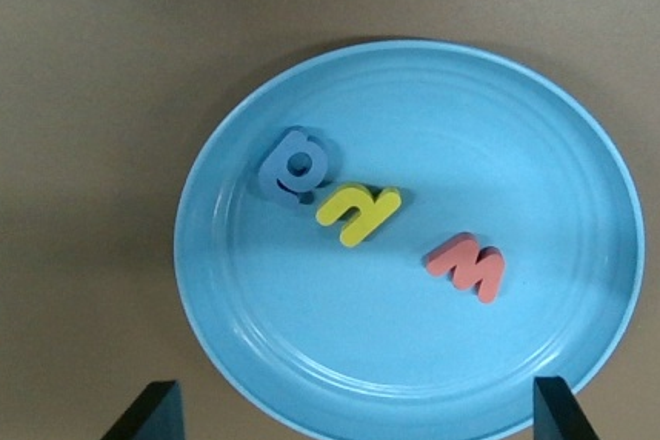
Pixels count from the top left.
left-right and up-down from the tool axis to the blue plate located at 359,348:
1 centimetre left and 4 centimetres down
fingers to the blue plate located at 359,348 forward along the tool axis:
12 centimetres
